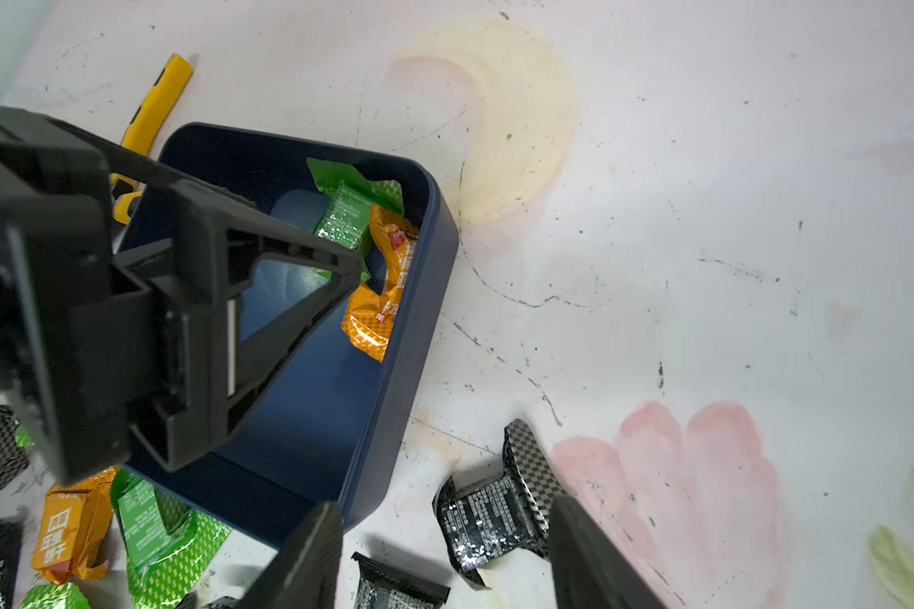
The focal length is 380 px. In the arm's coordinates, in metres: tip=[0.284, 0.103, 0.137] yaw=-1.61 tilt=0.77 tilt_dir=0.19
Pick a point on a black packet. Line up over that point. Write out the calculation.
Black packet: at (490, 519)
Where the gripper would land: (490, 467)
Gap right in the image ≈ 0.001 m
Gap up in the image ≈ -0.021 m
Image right, in the arm's axes = (cos(yaw), sin(yaw)) = (cos(-1.61), sin(-1.61)) = (-0.039, -0.999)
Image up, in the arm's axes = (-sin(yaw), cos(yaw)) = (0.999, -0.039)
Move = gap right × image right + gap up × image up = 0.001 × (-0.039, -0.999) + (-0.021) × (0.999, -0.039) = (-0.021, 0.000) m
Goal = tip + move = (0.284, 0.103) + (-0.021, 0.000) = (0.263, 0.103) m
Length of the move = √((-0.021)² + 0.000²) = 0.021 m
Lined up already (within 0.02 m)? 0.021 ≥ 0.02, so no
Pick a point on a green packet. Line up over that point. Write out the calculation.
Green packet: at (350, 206)
Where the gripper would land: (490, 467)
Gap right in the image ≈ -0.081 m
Gap up in the image ≈ 0.145 m
Image right, in the arm's axes = (cos(yaw), sin(yaw)) = (cos(-1.61), sin(-1.61)) = (-0.039, -0.999)
Image up, in the arm's axes = (-sin(yaw), cos(yaw)) = (0.999, -0.039)
Move = gap right × image right + gap up × image up = -0.081 × (-0.039, -0.999) + 0.145 × (0.999, -0.039) = (0.148, 0.075) m
Goal = tip + move = (0.284, 0.103) + (0.148, 0.075) = (0.432, 0.178) m
Length of the move = √(0.148² + 0.075²) = 0.166 m
Lined up already (within 0.02 m)? 0.166 ≥ 0.02, so no
